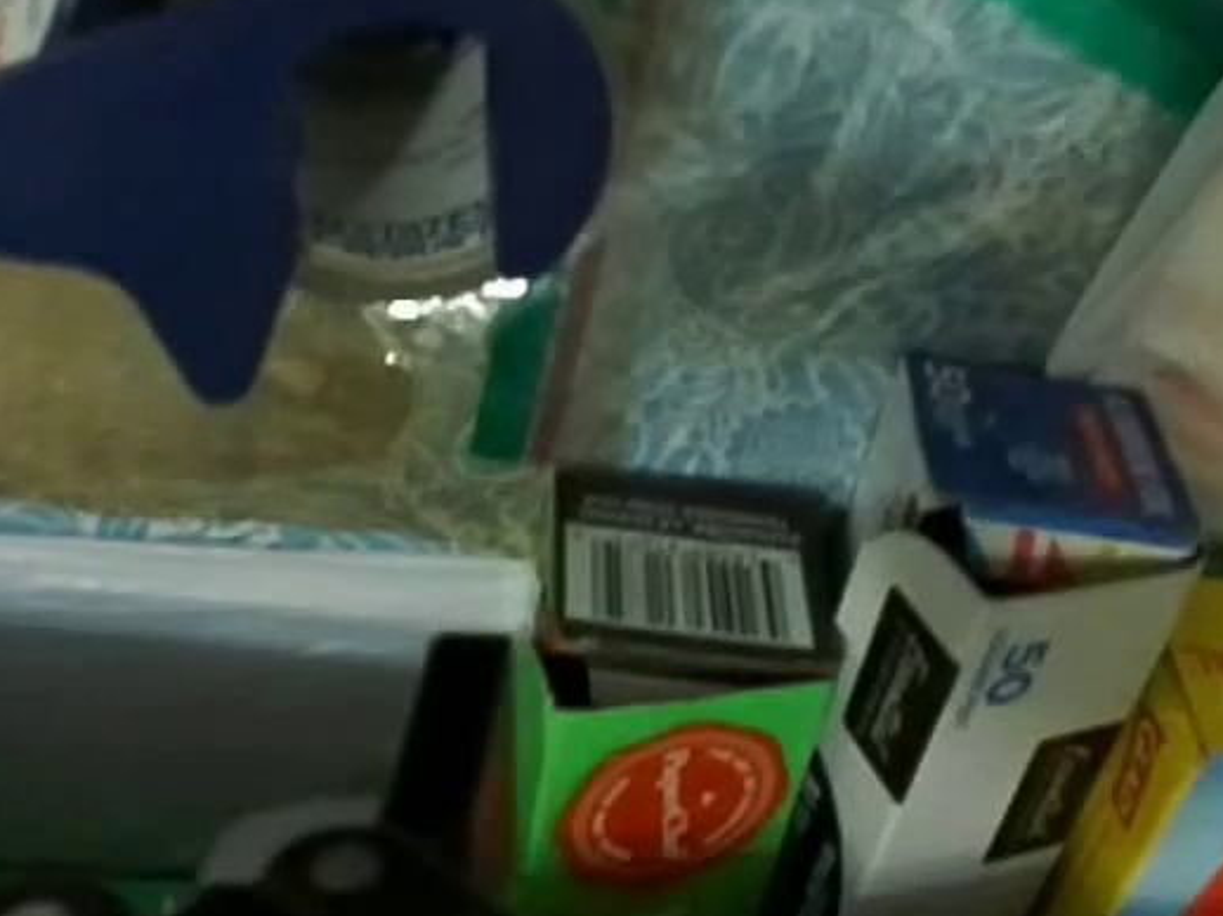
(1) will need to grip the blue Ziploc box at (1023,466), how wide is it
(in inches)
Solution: around 2 inches
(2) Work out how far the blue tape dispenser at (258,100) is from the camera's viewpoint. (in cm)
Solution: around 18 centimeters
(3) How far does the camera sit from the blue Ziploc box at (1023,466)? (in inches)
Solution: around 10 inches
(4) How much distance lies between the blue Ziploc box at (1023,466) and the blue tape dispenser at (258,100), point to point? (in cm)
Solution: around 13 centimeters
